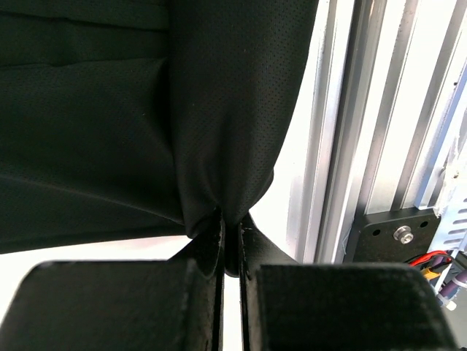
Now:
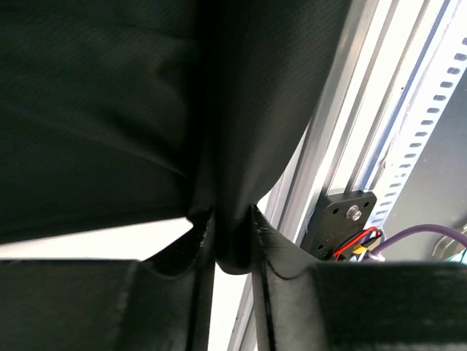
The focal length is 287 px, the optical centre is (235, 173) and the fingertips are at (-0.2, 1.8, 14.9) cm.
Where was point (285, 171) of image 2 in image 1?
[314, 188]
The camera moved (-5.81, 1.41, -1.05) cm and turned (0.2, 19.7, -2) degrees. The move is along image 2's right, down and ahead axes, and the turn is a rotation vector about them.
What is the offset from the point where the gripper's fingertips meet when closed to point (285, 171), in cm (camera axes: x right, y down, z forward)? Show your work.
Match in image 1: (314, 188)
Lens distortion: small
Corrected for the turn = (314, 188) rotated by (-0.2, -19.7, 2) degrees = (213, 189)
Disparity in x = 213 - 285 = -72 px
Pixels from centre = 213 - 235 = -22 px
Depth = (focal length * move right - pixels from centre * move ahead) / disparity = (287 * (-5.81) - (-22) * (-1.05)) / (-72) = (-1667.47 - 23.1) / (-72) = -1690.57 / (-72) = 23.5 cm
Right of the camera = (x - centre x) * depth / focal length = (285 - 235) * 23.5 / 287 = 4.1 cm
Down from the camera = (y - centre y) * depth / focal length = (171 - 173) * 23.5 / 287 = -0.2 cm
From the fingertips = (right, down, depth) - fingertips = (4.1, -0.2, 23.5) - (-0.2, 1.8, 14.9) = (4.3, -2.0, 8.6) cm
Is that point where the fingertips would close? no
